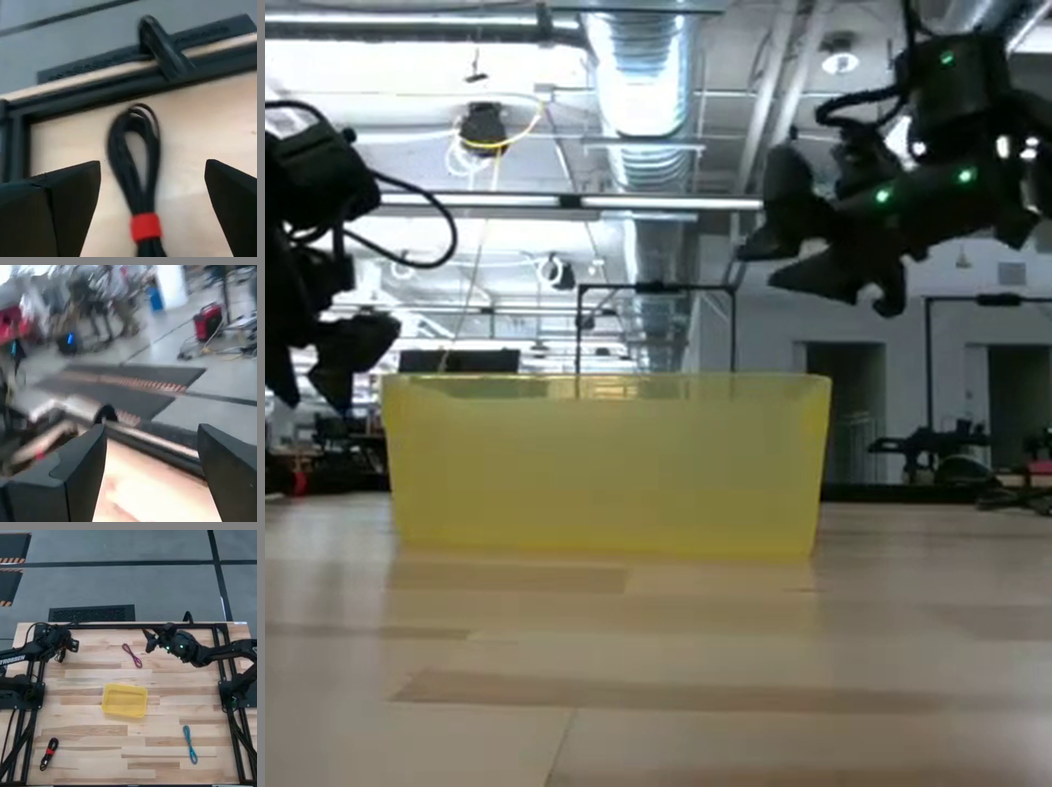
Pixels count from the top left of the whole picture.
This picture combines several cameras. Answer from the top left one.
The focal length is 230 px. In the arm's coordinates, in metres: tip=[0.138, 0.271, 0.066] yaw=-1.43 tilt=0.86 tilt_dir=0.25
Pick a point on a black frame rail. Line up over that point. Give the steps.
Black frame rail: at (204, 66)
Going straight down, the gripper lands at: (157, 203)
Gap right in the image ~ 0.050 m
Gap up in the image ~ 0.115 m
Image right, in the arm's axes = (cos(yaw), sin(yaw)) = (cos(-1.43), sin(-1.43)) = (0.140, -0.990)
Image up, in the arm's axes = (-sin(yaw), cos(yaw)) = (0.990, 0.140)
Move = gap right * image right + gap up * image up = 0.050 * (0.140, -0.990) + 0.115 * (0.990, 0.140) = (0.121, -0.033) m
Goal = tip + move = (0.138, 0.271) + (0.121, -0.033) = (0.259, 0.238) m
Length of the move = sqrt(0.121**2 + (-0.033)**2) = 0.125 m
Already lined up (within 0.02 m)? 0.125 >= 0.02, so no
